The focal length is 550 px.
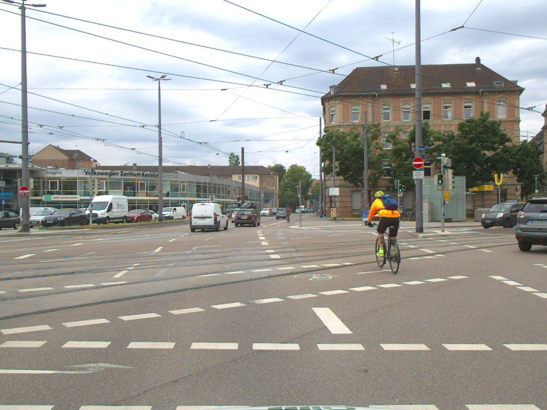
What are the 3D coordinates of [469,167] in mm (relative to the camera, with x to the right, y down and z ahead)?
(22882, -4204, 64060)

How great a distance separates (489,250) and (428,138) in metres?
48.3

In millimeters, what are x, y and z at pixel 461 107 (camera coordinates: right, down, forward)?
(24188, -11978, 70657)

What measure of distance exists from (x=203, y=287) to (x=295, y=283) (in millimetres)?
1661

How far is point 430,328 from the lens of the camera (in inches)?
269

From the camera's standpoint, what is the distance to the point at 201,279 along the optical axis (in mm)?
10652

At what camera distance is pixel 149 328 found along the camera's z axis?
6.60 metres

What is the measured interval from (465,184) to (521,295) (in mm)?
56546

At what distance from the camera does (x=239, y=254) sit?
16.7 m

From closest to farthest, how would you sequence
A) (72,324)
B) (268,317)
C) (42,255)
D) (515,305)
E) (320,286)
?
(72,324) → (268,317) → (515,305) → (320,286) → (42,255)

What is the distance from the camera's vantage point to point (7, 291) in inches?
370

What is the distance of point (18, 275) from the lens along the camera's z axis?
11742mm

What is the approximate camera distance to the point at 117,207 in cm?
5169

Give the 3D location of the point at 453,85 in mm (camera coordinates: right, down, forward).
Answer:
(23455, -14839, 71428)

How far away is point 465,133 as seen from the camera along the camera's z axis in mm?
60536

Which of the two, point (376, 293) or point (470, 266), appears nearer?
point (376, 293)

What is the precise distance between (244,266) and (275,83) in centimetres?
804

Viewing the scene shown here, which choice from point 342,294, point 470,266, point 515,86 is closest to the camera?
point 342,294

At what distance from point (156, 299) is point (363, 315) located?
3187 mm

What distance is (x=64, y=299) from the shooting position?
27.3 ft

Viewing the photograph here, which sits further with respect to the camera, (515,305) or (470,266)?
(470,266)

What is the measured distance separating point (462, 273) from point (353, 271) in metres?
2.37
